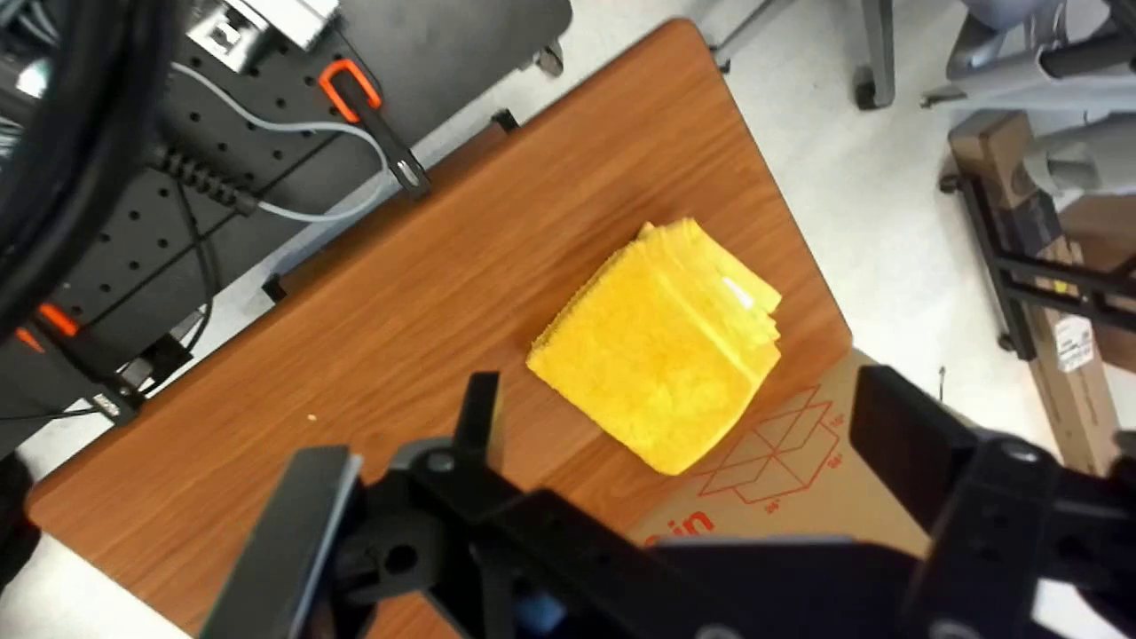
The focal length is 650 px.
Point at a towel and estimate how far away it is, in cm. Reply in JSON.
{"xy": [657, 346], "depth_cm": 55.0}
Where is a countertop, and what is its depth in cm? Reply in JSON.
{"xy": [427, 292], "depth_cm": 49.4}
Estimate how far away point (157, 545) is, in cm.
49.2
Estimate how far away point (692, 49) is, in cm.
47.6
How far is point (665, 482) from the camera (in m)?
0.618
